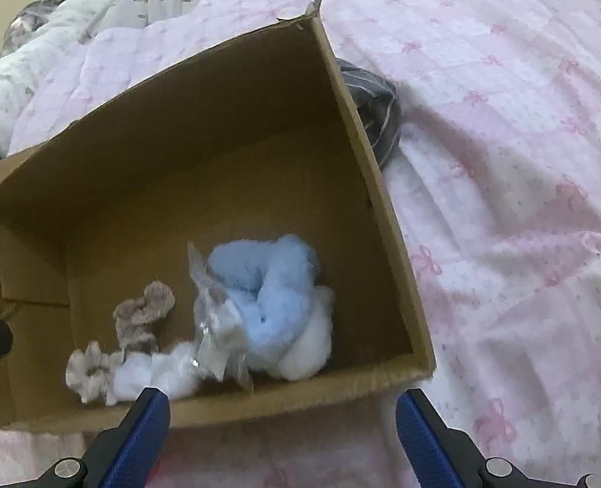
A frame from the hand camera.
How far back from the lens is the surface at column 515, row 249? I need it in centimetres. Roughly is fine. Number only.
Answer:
22
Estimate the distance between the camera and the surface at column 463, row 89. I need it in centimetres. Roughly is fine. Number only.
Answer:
30
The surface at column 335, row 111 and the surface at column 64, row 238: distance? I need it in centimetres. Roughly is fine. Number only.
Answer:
27
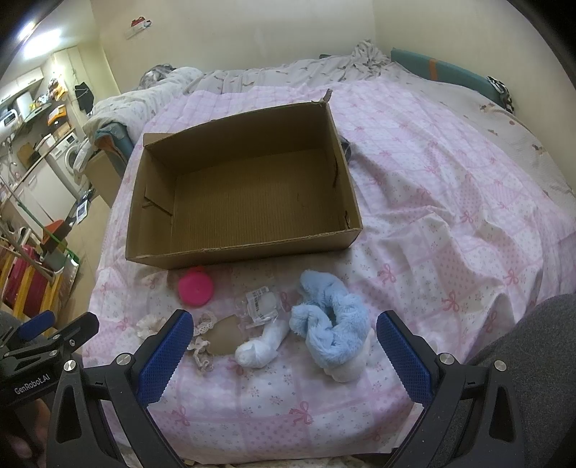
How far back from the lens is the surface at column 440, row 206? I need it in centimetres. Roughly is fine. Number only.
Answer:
27
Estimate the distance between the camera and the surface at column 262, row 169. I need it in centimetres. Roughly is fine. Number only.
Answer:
34
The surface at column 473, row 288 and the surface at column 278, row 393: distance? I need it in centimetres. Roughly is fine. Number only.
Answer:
23
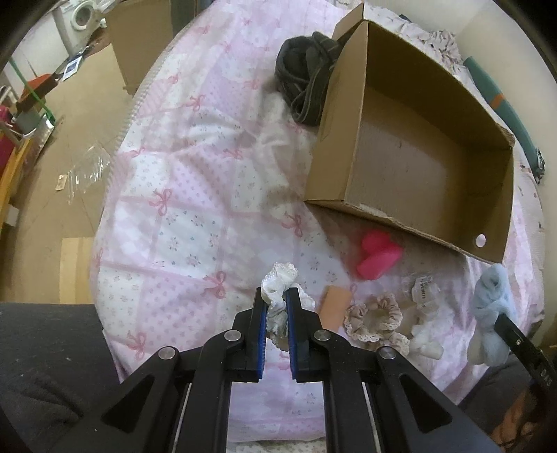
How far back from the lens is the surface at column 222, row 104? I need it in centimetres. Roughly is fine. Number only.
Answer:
21
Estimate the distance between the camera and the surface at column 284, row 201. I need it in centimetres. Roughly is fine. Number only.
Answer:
20
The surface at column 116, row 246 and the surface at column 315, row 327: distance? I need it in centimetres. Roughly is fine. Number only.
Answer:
18
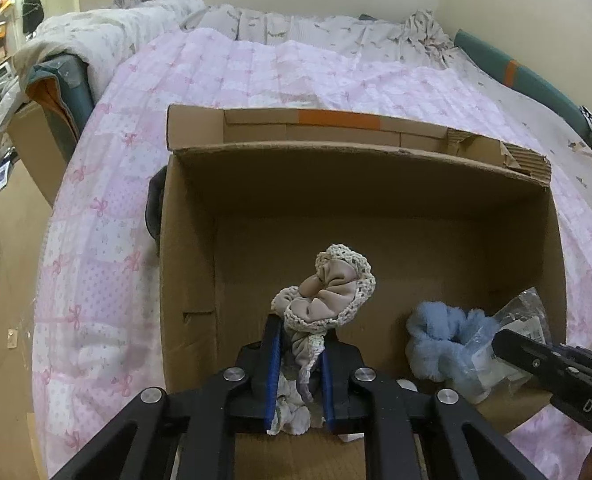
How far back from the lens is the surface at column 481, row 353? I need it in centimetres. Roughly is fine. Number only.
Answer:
15
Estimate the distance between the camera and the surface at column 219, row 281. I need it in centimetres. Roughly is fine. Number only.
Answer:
21
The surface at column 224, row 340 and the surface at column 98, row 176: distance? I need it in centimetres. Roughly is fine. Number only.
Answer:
26
